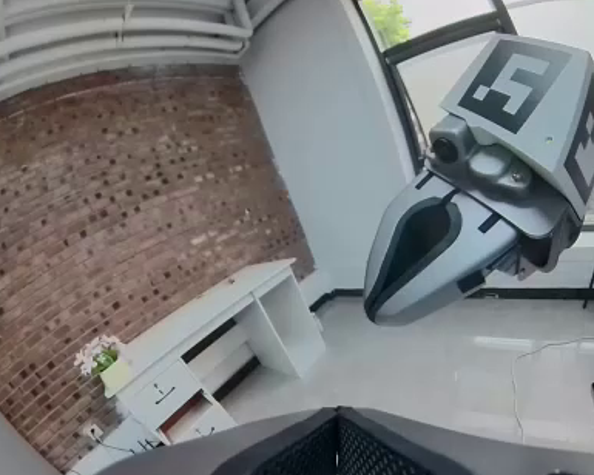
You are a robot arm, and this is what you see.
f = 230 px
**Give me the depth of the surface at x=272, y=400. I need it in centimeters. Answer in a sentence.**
From the viewpoint of this photo, the surface at x=272, y=400 is 132.8cm away.

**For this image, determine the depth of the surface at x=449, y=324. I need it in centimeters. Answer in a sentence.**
Relative to the camera, the surface at x=449, y=324 sits at a depth of 131.7cm.

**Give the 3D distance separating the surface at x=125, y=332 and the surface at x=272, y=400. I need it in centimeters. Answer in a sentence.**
Between the surface at x=125, y=332 and the surface at x=272, y=400, the distance is 106.6cm.

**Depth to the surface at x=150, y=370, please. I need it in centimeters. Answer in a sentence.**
The surface at x=150, y=370 sits 86.5cm from the camera.

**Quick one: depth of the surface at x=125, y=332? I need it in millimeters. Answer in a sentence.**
The surface at x=125, y=332 is at a depth of 1297mm.

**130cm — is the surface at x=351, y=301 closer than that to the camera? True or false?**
False

